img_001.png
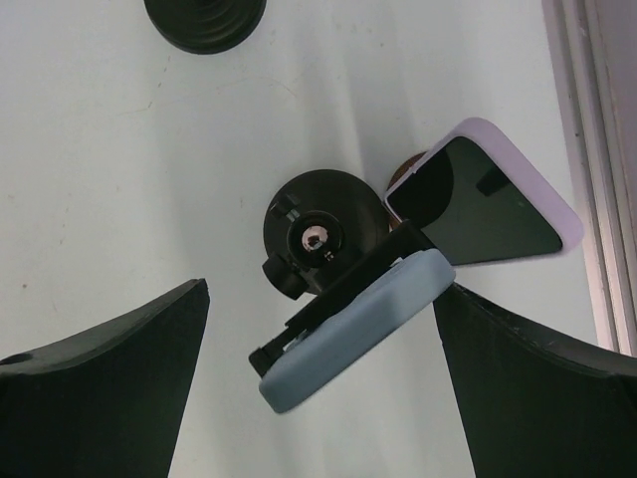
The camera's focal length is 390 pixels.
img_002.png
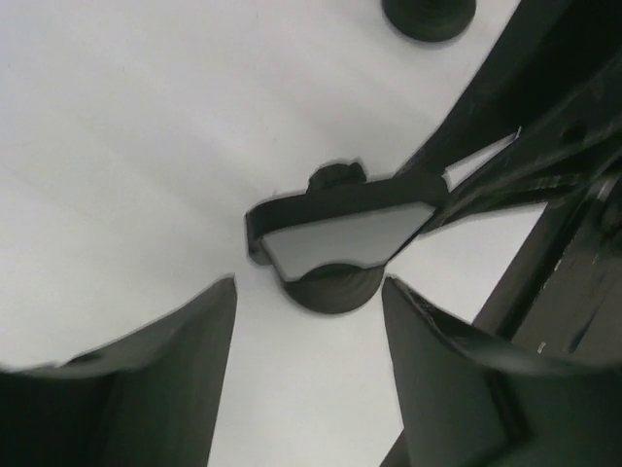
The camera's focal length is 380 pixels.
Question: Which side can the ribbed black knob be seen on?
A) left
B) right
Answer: B

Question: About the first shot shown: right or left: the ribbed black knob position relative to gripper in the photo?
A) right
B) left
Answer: B

